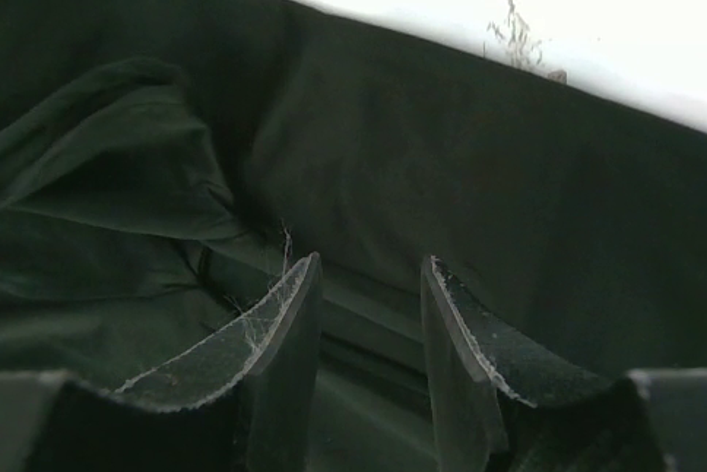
[request] You're trying to reach the black cloth at (148, 120). Move left or right?
[reply] left
[request] what is distance of the black cloth at (148, 120) to the camera
Answer in mm.
[reply] 242 mm
